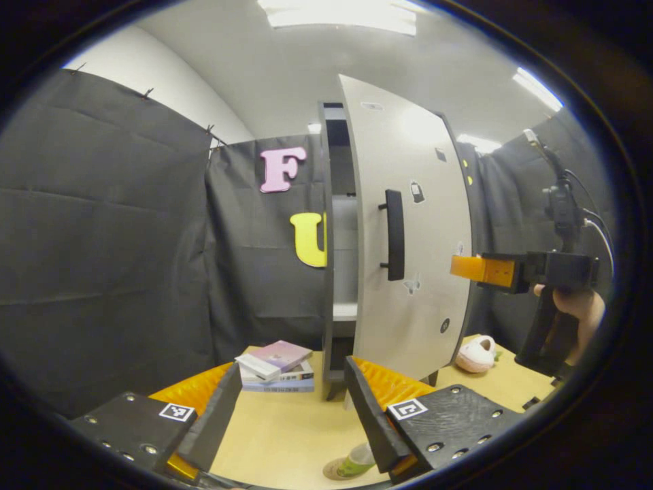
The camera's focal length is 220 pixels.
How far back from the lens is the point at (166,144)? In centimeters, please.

77.4 cm

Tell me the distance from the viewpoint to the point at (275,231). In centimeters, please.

111.2 cm

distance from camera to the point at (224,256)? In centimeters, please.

104.7 cm

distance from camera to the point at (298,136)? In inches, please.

48.9 in

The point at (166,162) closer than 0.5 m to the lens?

Nope

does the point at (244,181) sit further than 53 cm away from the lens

Yep

